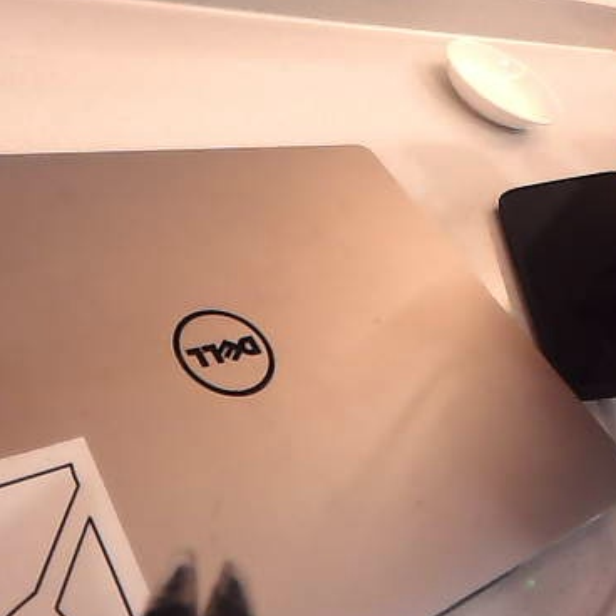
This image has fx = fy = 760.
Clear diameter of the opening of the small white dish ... 91 mm
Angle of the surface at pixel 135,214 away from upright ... 89°
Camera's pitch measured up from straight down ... 49°
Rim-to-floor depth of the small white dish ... 14 mm
